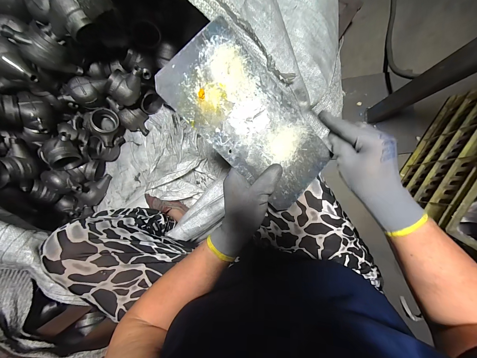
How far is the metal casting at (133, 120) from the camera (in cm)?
71.6
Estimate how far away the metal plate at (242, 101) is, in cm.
26.7
